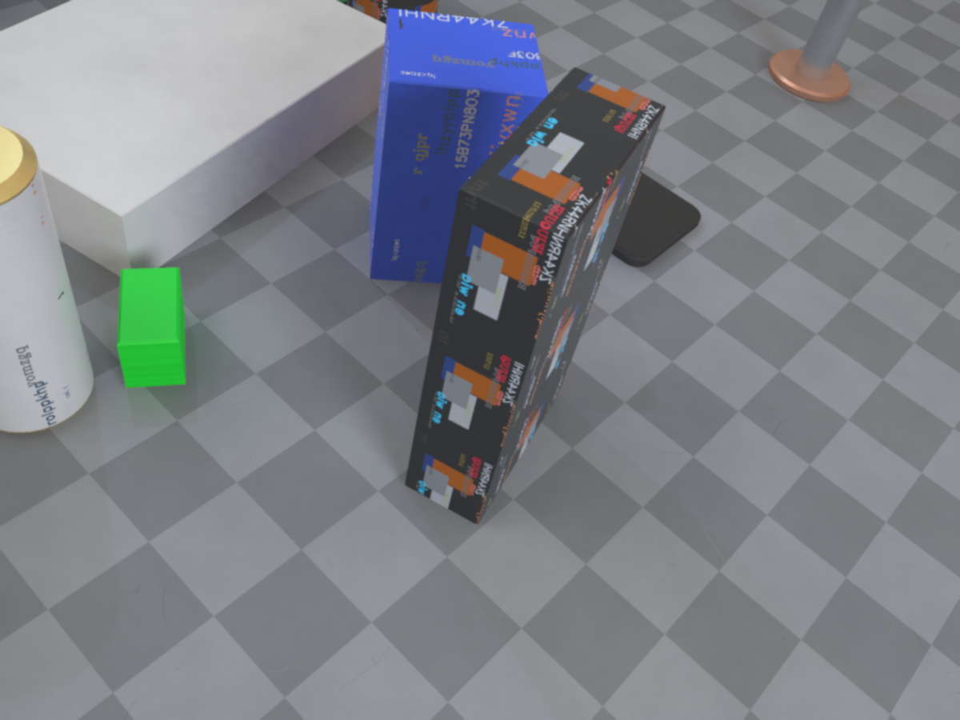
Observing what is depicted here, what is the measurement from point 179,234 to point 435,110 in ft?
0.53

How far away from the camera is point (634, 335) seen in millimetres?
501

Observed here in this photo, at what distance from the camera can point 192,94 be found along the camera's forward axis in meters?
0.50

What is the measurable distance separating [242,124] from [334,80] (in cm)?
7.4

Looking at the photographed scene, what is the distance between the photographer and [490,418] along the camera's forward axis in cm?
34.9

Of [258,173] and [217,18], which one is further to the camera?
[217,18]

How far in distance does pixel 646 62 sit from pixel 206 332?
42.8 centimetres

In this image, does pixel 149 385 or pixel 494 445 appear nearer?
pixel 494 445

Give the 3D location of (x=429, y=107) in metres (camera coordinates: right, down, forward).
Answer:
(-0.024, -0.117, 0.413)

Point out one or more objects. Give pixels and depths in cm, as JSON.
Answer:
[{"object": "box", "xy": [441, 128], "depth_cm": 42.2}]

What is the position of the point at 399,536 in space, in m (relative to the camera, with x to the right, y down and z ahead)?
(-0.036, 0.078, 0.395)

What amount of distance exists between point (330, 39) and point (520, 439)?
0.30 m

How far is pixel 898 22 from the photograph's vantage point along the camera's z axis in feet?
2.70

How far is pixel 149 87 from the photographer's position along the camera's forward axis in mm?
496

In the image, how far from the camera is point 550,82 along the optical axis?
2.160 ft

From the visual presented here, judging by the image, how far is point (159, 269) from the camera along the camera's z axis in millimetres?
430

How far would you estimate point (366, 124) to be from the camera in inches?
23.14

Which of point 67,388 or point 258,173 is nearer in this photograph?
point 67,388
